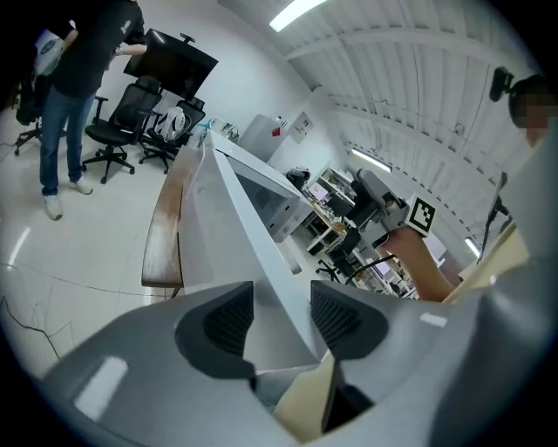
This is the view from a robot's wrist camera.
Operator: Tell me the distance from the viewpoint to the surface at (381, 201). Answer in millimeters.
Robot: 233
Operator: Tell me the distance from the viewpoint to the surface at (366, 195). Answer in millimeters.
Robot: 286
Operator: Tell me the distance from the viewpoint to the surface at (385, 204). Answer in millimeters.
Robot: 231
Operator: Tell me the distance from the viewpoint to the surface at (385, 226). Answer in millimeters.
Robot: 238
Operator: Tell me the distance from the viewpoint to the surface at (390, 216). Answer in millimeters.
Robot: 227
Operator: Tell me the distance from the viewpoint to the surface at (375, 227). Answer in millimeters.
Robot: 263
